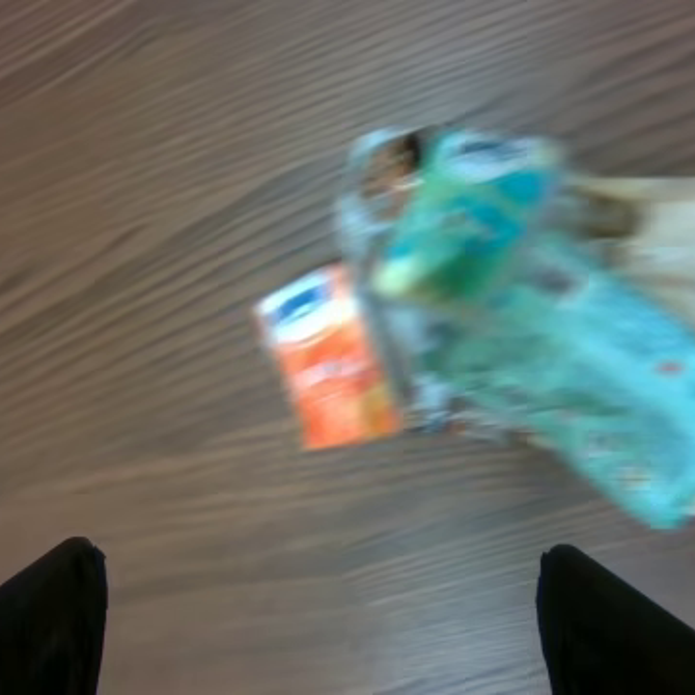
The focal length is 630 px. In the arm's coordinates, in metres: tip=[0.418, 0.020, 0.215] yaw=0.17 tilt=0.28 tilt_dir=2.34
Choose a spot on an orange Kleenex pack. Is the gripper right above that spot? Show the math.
Orange Kleenex pack: at (309, 315)
Where the gripper would land: (404, 342)
Gap right in the image ≈ -0.040 m
Gap up in the image ≈ 0.012 m
Image right, in the arm's axes = (cos(yaw), sin(yaw)) = (cos(0.17), sin(0.17)) = (0.986, 0.169)
Image up, in the arm's axes = (-sin(yaw), cos(yaw)) = (-0.169, 0.986)
Move = gap right × image right + gap up × image up = -0.040 × (0.986, 0.169) + 0.012 × (-0.169, 0.986) = (-0.041, 0.005) m
Goal = tip + move = (0.418, 0.020) + (-0.041, 0.005) = (0.377, 0.025) m
Distance to move = √((-0.041)² + 0.005²) = 0.041 m
Lined up (within 0.02 m)? 0.041 ≥ 0.02, so no
